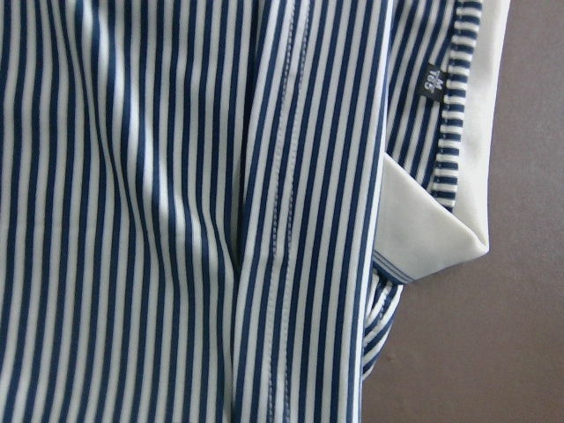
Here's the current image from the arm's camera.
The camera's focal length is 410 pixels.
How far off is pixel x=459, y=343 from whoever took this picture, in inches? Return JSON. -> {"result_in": 7.7}
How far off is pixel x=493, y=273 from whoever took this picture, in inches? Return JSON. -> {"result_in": 7.9}
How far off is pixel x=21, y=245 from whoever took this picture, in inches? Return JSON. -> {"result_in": 6.1}
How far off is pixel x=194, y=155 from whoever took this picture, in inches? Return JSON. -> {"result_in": 6.6}
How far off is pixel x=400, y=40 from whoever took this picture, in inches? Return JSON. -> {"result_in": 7.4}
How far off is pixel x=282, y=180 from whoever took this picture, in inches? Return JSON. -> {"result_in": 6.5}
